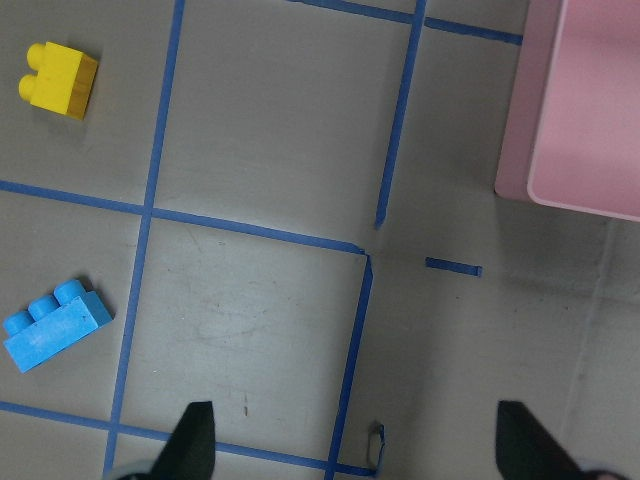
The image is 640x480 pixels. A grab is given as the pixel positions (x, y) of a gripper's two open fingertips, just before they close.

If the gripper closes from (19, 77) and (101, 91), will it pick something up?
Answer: Yes

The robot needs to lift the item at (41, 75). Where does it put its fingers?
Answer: [[25, 70], [98, 93]]

